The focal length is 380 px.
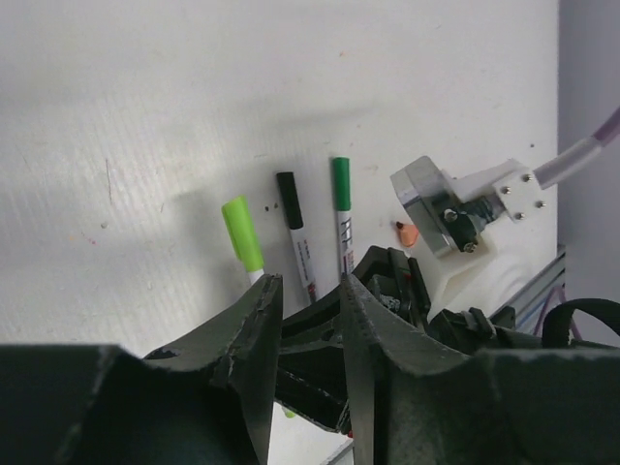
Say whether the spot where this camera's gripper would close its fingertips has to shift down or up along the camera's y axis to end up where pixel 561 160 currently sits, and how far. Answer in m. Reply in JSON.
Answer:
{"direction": "up", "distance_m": 0.050}

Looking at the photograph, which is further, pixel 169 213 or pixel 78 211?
pixel 169 213

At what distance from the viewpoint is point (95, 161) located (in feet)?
0.643

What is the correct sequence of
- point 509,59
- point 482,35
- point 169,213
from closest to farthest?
1. point 169,213
2. point 482,35
3. point 509,59

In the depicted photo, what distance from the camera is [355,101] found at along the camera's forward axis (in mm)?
302

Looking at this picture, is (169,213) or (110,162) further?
(169,213)

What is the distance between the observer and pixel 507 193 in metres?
0.157

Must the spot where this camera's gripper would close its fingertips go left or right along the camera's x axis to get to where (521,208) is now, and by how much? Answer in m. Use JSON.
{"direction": "right", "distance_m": 0.088}

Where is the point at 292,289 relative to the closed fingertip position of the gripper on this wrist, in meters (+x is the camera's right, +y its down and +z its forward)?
(-0.014, 0.022, 0.137)

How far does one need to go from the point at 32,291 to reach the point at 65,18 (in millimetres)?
133

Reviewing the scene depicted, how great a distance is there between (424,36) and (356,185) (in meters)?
0.160

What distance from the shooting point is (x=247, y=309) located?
0.338 feet

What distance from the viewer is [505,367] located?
0.107ft

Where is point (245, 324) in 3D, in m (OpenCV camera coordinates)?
(-0.016, 0.021, 0.093)

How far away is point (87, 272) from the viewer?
20.0 centimetres

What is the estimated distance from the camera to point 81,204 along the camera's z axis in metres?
0.195

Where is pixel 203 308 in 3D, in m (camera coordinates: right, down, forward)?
(-0.068, 0.046, 0.243)

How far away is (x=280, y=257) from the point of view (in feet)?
0.905

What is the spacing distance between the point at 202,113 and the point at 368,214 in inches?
6.36

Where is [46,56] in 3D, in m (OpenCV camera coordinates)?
(-0.126, -0.085, 0.178)

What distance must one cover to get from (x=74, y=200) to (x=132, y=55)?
0.082m

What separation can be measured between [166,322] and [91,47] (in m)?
0.154

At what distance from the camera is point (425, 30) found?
34.6 centimetres

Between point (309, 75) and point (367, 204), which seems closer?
point (309, 75)

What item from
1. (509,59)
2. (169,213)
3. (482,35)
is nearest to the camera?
(169,213)

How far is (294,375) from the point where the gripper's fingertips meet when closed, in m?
0.099

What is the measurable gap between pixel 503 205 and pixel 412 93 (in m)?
0.219
